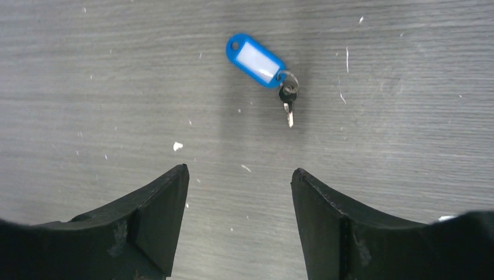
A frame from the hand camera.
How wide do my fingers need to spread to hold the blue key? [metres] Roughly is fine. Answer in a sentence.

The estimated width of the blue key is 0.02 m.

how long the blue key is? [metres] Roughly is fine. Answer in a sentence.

Lengthwise, the blue key comes in at around 0.05 m.

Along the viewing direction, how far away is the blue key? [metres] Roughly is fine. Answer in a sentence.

The blue key is at a depth of 0.18 m.

